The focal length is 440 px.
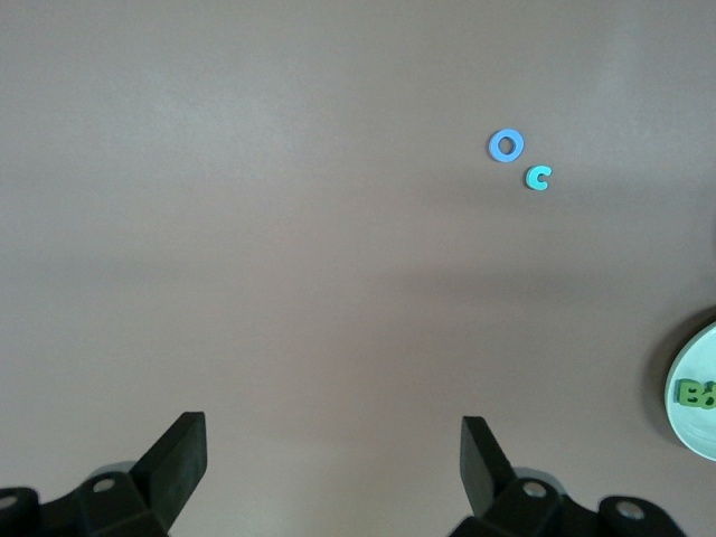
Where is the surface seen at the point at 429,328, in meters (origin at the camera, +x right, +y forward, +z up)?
(0.079, 0.507, -0.064)

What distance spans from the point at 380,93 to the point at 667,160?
12.15 inches

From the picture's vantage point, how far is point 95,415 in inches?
21.71

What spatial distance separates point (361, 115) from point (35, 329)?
0.465 meters

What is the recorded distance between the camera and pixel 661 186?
458 mm

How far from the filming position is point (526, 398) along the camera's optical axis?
0.529m

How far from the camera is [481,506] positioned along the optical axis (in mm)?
122

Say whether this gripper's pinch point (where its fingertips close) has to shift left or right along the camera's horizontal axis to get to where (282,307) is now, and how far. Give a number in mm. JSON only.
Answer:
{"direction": "left", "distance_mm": 82}

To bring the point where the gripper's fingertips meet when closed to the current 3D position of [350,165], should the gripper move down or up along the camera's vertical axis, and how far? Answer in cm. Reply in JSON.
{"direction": "up", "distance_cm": 17.7}

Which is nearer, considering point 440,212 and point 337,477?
point 440,212

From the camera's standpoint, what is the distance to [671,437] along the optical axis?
1.769 feet

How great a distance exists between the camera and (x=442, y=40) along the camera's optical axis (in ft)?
1.400

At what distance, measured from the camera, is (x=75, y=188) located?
47.5 centimetres

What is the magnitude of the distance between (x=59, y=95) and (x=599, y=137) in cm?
56.4

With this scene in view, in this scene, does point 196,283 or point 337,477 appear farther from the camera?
point 337,477

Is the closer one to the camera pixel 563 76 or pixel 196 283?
pixel 563 76

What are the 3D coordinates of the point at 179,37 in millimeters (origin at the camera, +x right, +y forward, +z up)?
(-183, 432, 237)

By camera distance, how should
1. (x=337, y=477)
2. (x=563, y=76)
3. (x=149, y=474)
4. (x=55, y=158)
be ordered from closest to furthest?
(x=149, y=474), (x=563, y=76), (x=55, y=158), (x=337, y=477)

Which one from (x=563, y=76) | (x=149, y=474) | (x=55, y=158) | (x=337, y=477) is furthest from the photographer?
(x=337, y=477)

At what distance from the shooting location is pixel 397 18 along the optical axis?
16.64 inches

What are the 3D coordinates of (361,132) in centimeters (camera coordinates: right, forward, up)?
(0.0, 45.2, 14.7)

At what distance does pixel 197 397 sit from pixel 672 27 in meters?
0.655

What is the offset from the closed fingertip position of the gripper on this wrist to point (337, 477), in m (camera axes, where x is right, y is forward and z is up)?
(-0.021, 0.402, -0.205)

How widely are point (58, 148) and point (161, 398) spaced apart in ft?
1.026

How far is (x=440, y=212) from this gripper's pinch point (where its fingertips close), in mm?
346

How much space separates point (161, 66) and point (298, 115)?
0.147 meters

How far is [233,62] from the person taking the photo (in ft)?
1.433
